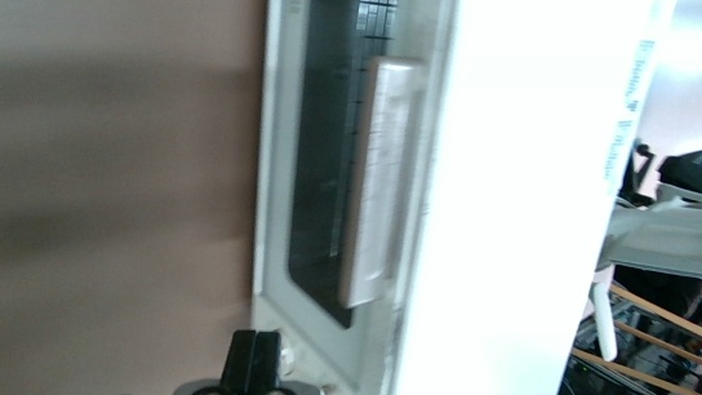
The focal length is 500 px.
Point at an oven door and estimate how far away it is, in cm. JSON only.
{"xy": [287, 103], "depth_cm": 37.0}
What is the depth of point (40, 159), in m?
0.341
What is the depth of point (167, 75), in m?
0.370
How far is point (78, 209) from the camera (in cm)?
36.5
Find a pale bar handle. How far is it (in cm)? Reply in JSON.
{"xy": [378, 180], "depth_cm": 25.5}
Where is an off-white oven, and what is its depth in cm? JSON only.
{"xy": [536, 152], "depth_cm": 28.9}
